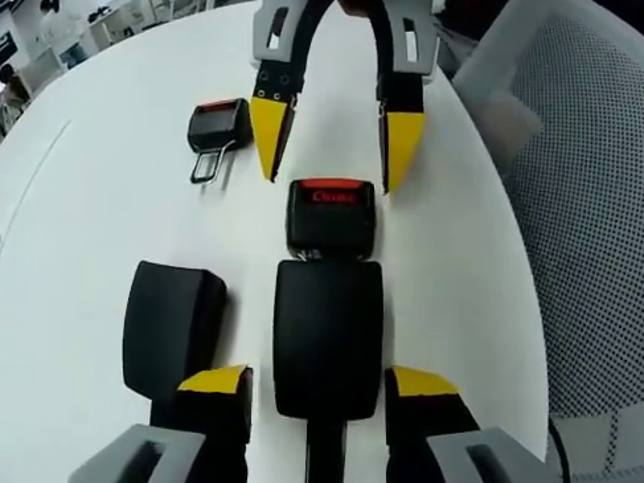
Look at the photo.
From the lens, point (267, 121) is about 15 centimetres away.
By my estimate, point (362, 236) is 15 centimetres from the camera.
The camera is separated from point (376, 171) by 20 centimetres.
Of point (320, 323) and point (497, 301), nearest the camera position is point (320, 323).
In this image, the depth of point (257, 369) is roughly 14 centimetres.
The distance of point (376, 171) from point (257, 369) is about 15 centimetres.
Along the camera's viewing axis, point (126, 302) is 15 centimetres out.
